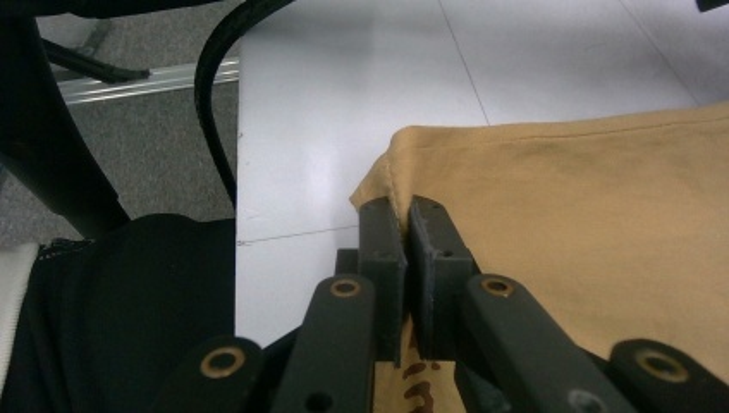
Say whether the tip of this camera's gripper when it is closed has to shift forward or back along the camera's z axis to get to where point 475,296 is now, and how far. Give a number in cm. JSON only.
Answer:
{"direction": "back", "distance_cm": 4.4}

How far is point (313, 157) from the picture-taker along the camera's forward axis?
0.15 m

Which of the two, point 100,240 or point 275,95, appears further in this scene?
point 100,240

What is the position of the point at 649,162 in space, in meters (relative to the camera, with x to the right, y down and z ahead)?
(0.105, -0.016, 0.137)

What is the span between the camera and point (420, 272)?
8.2 centimetres

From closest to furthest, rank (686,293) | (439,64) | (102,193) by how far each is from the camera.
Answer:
(686,293) → (439,64) → (102,193)

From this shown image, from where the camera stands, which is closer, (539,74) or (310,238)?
(310,238)

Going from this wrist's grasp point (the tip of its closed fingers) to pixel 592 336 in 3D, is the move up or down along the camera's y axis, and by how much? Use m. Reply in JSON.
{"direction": "down", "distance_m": 0.027}

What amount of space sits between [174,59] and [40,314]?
1120mm

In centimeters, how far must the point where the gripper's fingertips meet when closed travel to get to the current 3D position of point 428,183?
2.5

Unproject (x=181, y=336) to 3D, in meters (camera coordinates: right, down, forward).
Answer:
(-0.100, 0.072, 0.204)

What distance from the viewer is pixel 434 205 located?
0.10 metres

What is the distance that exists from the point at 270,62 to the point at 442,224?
5.19 inches

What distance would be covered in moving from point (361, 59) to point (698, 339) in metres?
0.16

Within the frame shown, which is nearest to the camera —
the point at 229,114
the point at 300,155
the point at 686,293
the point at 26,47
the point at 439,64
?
the point at 686,293

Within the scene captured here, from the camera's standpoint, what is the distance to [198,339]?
0.672ft

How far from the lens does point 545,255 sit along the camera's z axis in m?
0.11

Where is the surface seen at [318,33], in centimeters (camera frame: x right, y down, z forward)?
(-2.3, -8.7, 18.8)

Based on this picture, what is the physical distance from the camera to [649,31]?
0.606 ft

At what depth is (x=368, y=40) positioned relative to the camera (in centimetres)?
18.5

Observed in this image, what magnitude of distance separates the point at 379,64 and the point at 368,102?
2.4 centimetres

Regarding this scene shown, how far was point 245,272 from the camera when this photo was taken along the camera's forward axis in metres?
0.13

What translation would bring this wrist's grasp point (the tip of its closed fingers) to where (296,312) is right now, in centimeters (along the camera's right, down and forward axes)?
(-3.1, 2.9, 1.3)

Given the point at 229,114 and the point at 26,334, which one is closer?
the point at 26,334

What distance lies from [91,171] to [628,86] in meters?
0.38

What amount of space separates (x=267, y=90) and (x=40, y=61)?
0.17m

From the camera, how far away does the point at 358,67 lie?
0.581 ft
